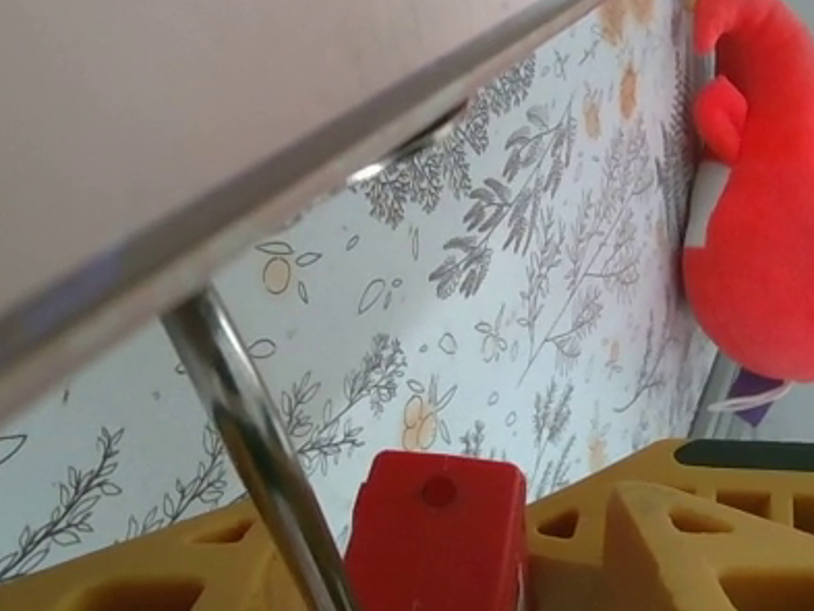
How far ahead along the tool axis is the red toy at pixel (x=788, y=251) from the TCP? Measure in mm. approx. 272 millimeters
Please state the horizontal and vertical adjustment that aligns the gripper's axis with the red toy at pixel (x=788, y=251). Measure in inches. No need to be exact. right: 6 inches, down: 4 inches
